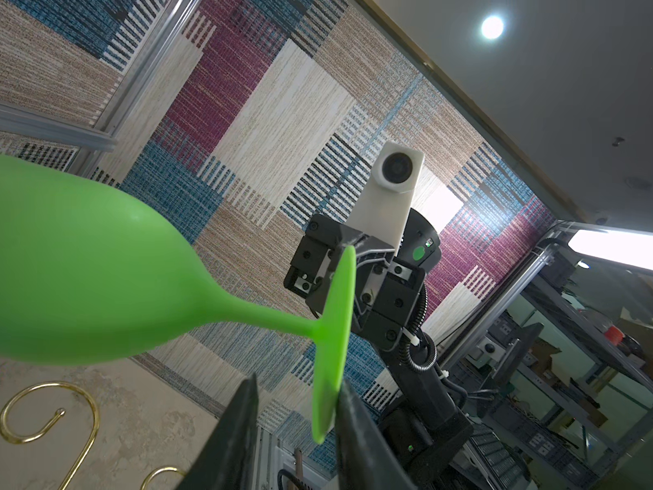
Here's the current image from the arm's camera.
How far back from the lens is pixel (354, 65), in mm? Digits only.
629
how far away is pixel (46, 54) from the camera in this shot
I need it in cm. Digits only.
37
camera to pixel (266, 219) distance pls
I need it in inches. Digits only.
26
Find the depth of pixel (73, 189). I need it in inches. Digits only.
4
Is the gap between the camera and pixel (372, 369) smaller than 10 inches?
no
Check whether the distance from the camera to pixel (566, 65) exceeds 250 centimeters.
no
